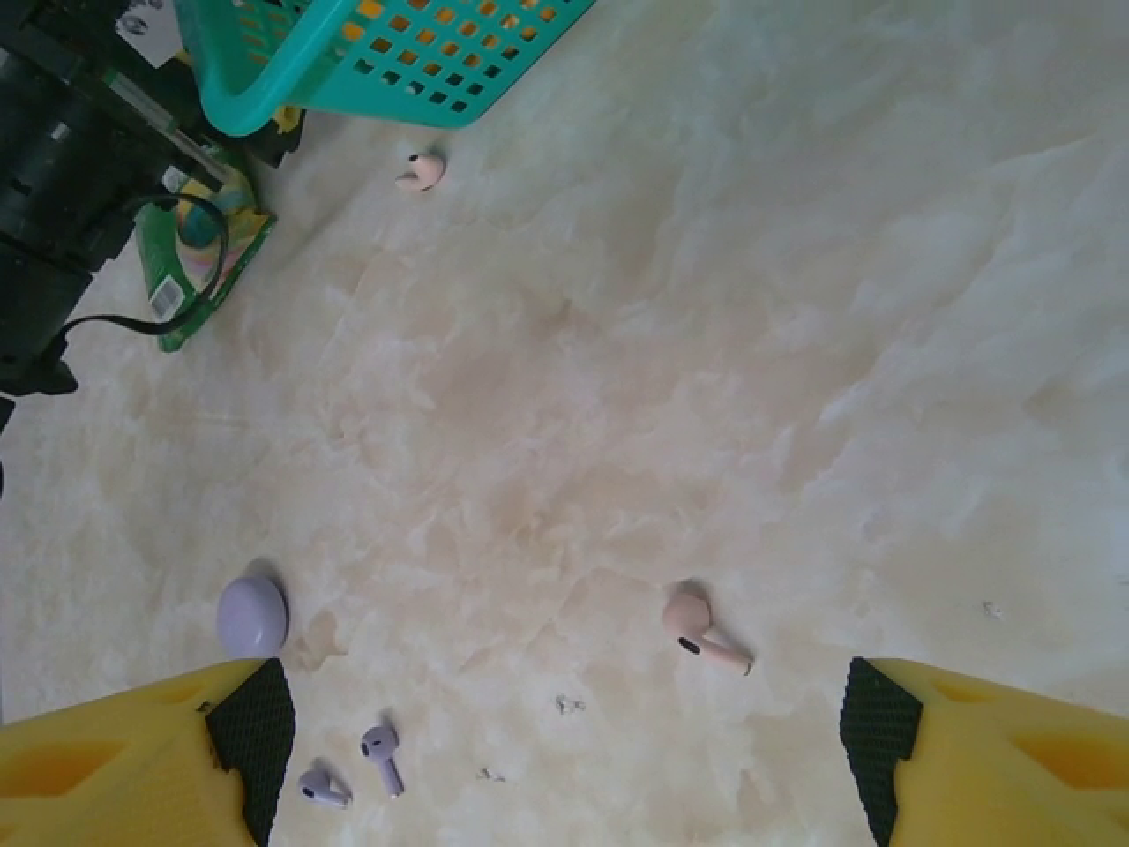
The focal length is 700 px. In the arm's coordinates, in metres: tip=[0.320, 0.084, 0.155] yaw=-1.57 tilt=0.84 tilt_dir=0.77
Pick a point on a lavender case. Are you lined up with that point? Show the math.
Lavender case: at (254, 613)
Spot straight below the gripper: (863, 589)
Gap right in the picture ≈ -0.304 m
Gap up in the picture ≈ -0.030 m
Picture right, in the arm's axes = (cos(yaw), sin(yaw)) = (cos(-1.57), sin(-1.57)) = (0.001, -1.000)
Picture up, in the arm's axes = (-sin(yaw), cos(yaw)) = (1.000, 0.001)
Move = gap right · picture right + gap up · picture up = -0.304 · (0.001, -1.000) + (-0.030) · (1.000, 0.001) = (-0.030, 0.304) m
Target = tip + move = (0.320, 0.084) + (-0.030, 0.304) = (0.290, 0.388) m
Length of the move = √((-0.030)² + 0.304²) = 0.305 m
Lined up (within 0.02 m)? 0.305 ≥ 0.02, so no
